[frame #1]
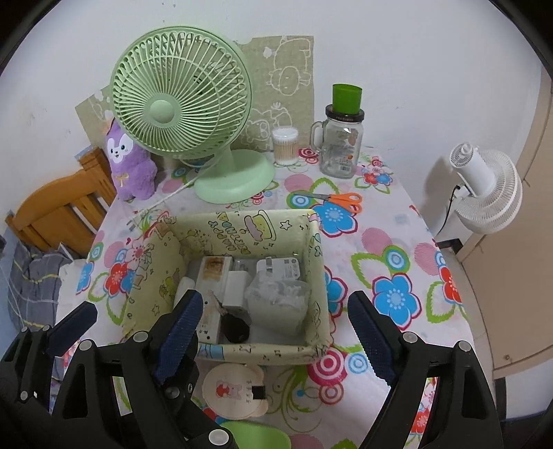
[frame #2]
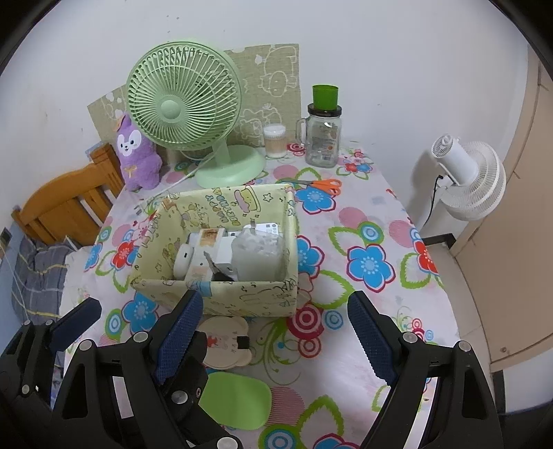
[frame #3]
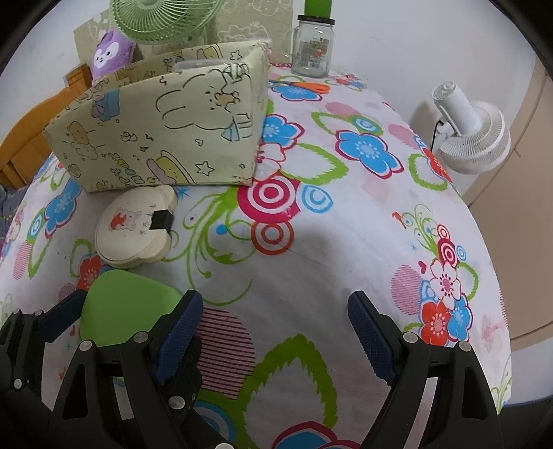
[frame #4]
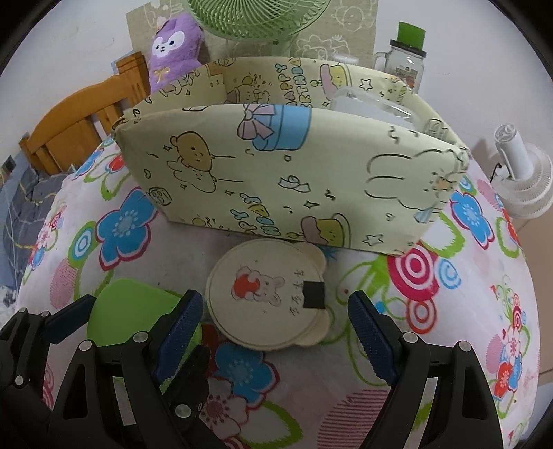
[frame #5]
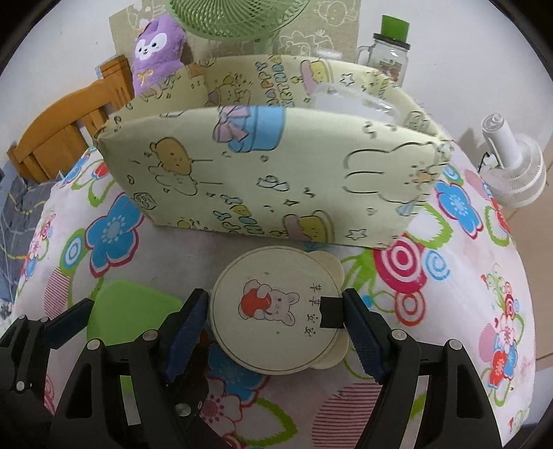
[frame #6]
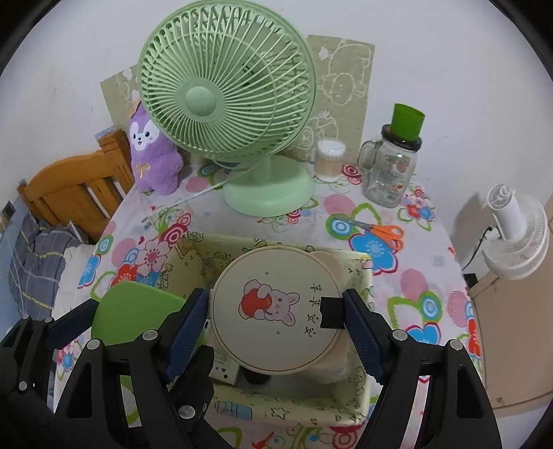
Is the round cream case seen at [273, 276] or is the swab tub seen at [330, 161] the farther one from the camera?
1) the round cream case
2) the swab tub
2
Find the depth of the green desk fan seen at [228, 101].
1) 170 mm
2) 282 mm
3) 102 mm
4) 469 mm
1
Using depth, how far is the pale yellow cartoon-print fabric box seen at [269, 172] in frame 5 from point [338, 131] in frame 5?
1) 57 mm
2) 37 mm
2
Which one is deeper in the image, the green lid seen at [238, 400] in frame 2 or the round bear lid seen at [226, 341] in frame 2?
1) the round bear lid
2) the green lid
1
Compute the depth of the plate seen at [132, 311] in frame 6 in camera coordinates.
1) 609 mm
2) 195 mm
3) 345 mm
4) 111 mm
4
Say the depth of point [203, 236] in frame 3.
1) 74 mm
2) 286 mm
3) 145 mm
3
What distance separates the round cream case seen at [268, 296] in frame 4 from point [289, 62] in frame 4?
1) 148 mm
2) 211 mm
2
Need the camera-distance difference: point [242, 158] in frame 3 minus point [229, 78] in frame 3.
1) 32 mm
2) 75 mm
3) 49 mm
3
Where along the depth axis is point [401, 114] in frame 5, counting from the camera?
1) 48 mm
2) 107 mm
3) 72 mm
2
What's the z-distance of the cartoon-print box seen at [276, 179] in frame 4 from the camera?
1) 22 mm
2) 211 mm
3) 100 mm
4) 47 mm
3
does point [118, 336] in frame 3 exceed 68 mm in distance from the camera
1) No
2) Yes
2
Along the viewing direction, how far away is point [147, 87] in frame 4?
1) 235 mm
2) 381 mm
2
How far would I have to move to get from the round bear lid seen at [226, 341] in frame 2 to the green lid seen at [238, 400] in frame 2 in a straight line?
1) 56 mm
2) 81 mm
2
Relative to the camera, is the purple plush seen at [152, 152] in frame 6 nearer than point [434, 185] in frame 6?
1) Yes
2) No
1
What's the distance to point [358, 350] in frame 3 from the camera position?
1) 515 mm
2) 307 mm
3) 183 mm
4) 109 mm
4
